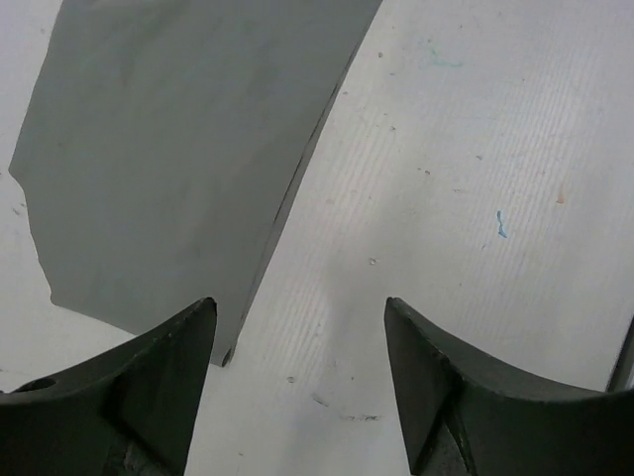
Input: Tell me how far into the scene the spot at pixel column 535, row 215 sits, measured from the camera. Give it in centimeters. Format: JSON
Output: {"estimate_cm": 22.5}
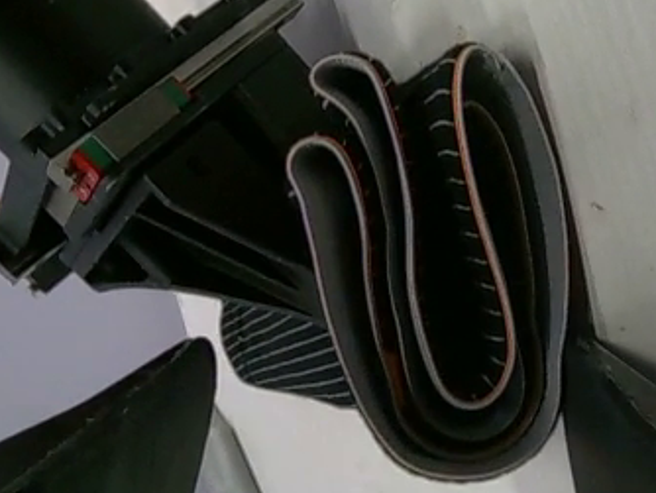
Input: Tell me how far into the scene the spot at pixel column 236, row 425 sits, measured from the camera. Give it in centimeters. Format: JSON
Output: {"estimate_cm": 52.5}
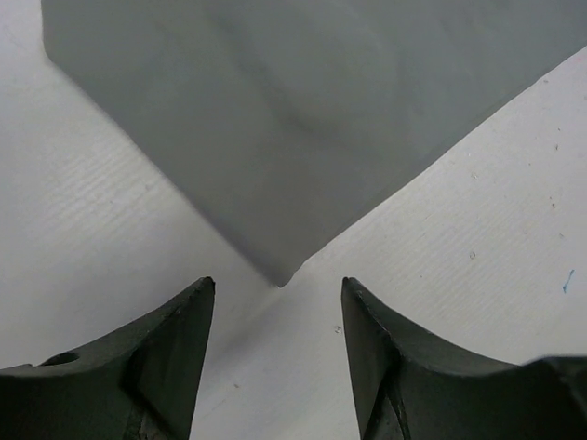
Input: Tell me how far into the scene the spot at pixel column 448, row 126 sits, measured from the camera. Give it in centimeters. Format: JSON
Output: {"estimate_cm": 19.9}
